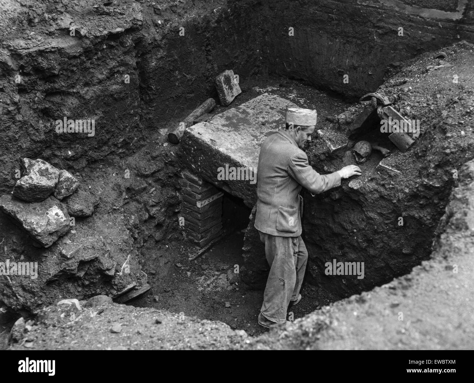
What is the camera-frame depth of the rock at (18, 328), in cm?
334.4
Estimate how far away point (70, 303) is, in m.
3.51
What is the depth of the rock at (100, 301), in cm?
370.3
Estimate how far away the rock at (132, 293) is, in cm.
467.6
